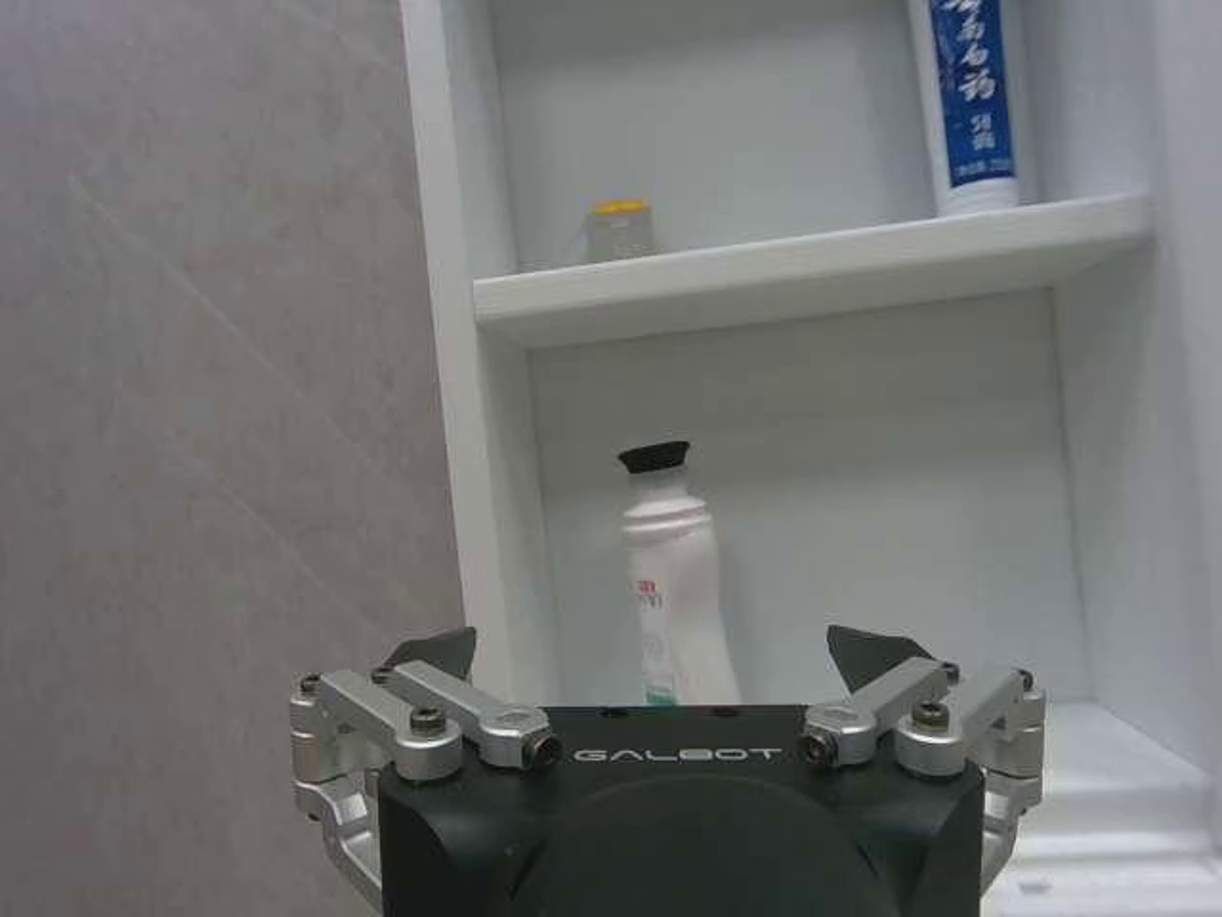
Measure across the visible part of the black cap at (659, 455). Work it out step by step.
Actual span ~ 2.9 cm
Endpoints: (624, 462), (688, 451)
Span in pixels = sqrt((688 - 624)**2 + (462 - 451)**2) = 65 px
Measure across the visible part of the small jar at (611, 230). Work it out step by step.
Actual span ~ 3.3 cm
Endpoints: (584, 233), (651, 228)
Span in pixels = sqrt((651 - 584)**2 + (233 - 228)**2) = 67 px
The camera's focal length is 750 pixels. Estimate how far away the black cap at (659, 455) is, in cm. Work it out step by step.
Depth = focal length * actual span / span in pixels = 750 * 2.9 / 65 = 33.5 cm
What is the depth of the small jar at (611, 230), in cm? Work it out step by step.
Depth = focal length * actual span / span in pixels = 750 * 3.3 / 67 = 36.9 cm
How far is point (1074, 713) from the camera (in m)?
0.363
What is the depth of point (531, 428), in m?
0.401
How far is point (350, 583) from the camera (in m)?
0.409
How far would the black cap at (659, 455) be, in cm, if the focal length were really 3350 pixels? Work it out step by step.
Depth = focal length * actual span / span in pixels = 3350 * 2.9 / 65 = 149.5 cm
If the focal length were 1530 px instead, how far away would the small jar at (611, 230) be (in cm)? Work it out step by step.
Depth = focal length * actual span / span in pixels = 1530 * 3.3 / 67 = 75.4 cm
